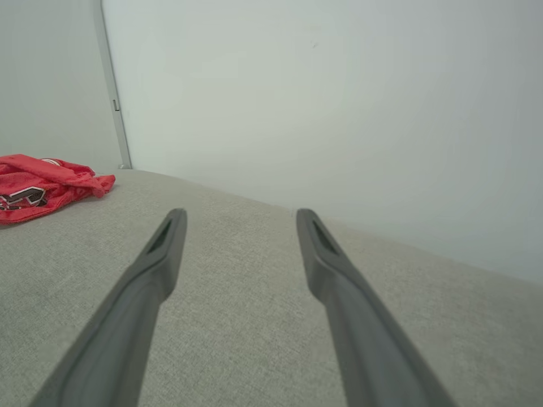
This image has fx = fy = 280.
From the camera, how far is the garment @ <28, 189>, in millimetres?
364 mm.
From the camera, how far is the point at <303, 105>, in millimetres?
580 mm.
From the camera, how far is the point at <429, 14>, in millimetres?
437 mm.
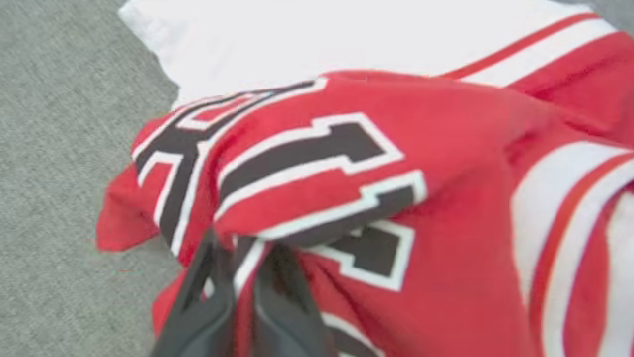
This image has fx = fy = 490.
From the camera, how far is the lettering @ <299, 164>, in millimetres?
103 mm.
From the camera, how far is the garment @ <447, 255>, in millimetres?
108 mm.
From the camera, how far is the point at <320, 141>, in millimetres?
107 mm.
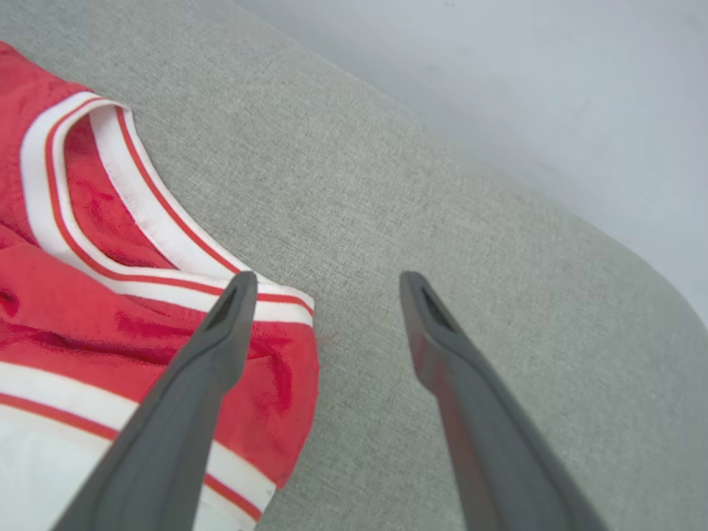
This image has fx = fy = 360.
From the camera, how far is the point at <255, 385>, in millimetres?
146 mm.
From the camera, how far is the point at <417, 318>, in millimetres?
92 mm.
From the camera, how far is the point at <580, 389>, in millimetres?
226 mm.
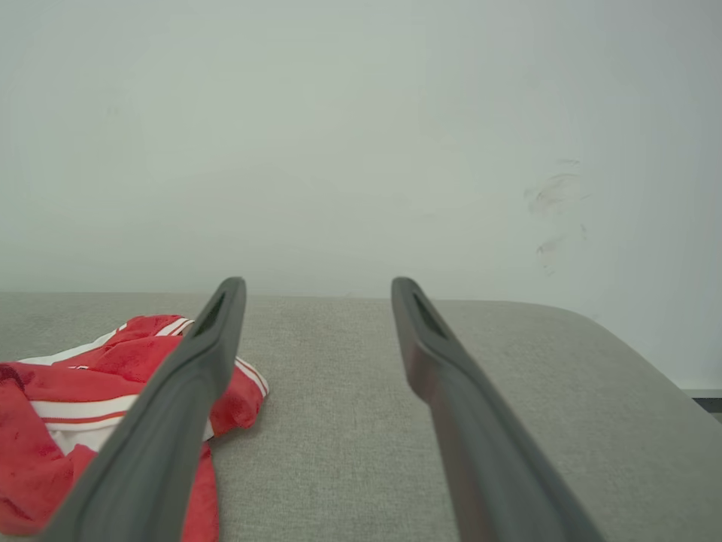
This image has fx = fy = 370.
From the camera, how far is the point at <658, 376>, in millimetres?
396 mm.
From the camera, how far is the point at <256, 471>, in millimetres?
241 mm.
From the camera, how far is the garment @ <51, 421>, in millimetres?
205 mm.
